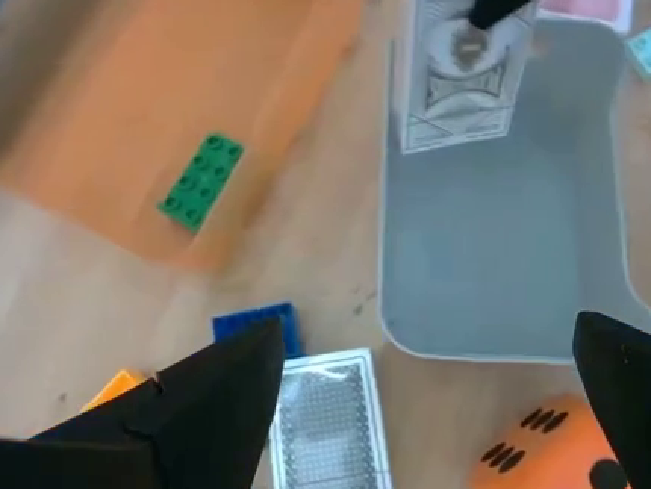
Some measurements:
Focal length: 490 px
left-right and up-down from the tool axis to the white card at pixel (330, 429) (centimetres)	4.0 left, 14.0 down
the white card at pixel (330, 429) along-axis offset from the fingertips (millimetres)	131
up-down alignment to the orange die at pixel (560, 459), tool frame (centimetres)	11.2 down
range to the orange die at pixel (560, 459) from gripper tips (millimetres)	154
